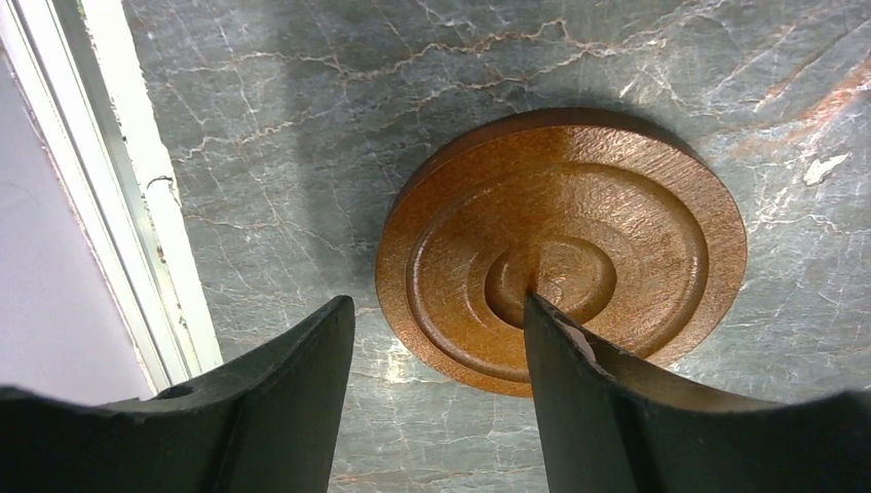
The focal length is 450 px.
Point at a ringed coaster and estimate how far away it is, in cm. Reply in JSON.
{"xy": [567, 205], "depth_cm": 12.5}
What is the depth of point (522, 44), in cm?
10.5
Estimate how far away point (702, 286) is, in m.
0.137
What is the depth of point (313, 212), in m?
0.138
